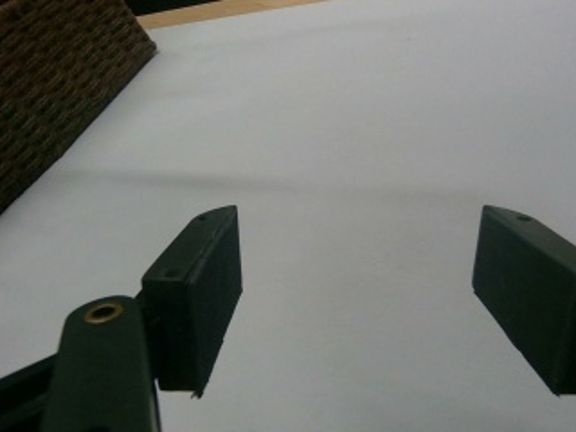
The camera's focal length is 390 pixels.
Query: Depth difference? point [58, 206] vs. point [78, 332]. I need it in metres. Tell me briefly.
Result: The camera's distance to point [58, 206] is greater than its distance to point [78, 332] by 0.305 metres.
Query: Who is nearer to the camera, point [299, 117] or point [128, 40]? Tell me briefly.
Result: Comparing how far point [299, 117] and point [128, 40] are from the camera, the nearer is point [299, 117].
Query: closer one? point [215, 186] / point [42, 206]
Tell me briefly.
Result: The nearer to the camera, of point [215, 186] and point [42, 206], is point [215, 186].
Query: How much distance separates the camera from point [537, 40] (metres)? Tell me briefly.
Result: The estimated depth of point [537, 40] from the camera is 0.264 metres.
